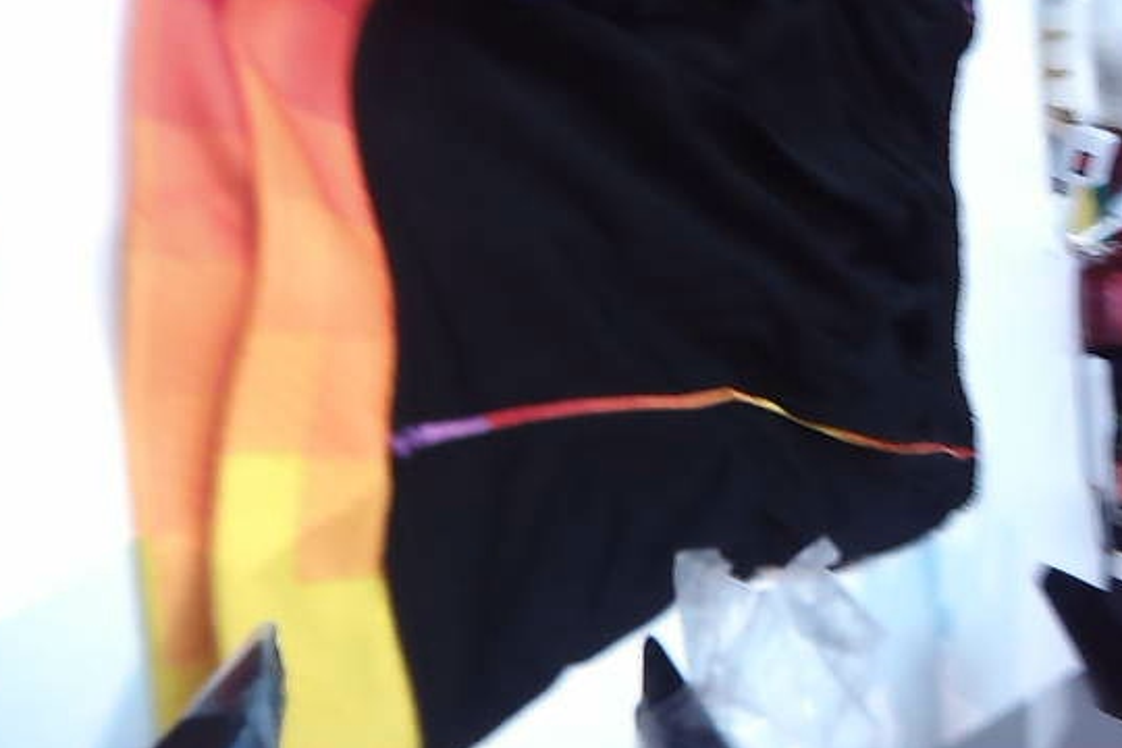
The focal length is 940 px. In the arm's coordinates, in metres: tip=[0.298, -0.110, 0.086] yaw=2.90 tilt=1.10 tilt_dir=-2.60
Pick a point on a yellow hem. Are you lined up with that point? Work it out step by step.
Yellow hem: at (287, 584)
Spot straight below the gripper: (96, 601)
Offset right in the image ≈ 0.027 m
Offset up in the image ≈ 0.000 m
Image right, in the arm's axes = (cos(yaw), sin(yaw)) = (cos(2.90), sin(2.90)) = (-0.971, 0.239)
Image up, in the arm's axes = (-sin(yaw), cos(yaw)) = (-0.239, -0.971)
Move = offset right · image right + offset up · image up = 0.027 · (-0.971, 0.239) + 0.000 · (-0.239, -0.971) = (-0.026, 0.006) m
Goal = tip + move = (0.298, -0.110) + (-0.026, 0.006) = (0.272, -0.104) m
Length of the move = √((-0.026)² + 0.006²) = 0.027 m
Lined up (within 0.02 m)? 0.027 ≥ 0.02, so no
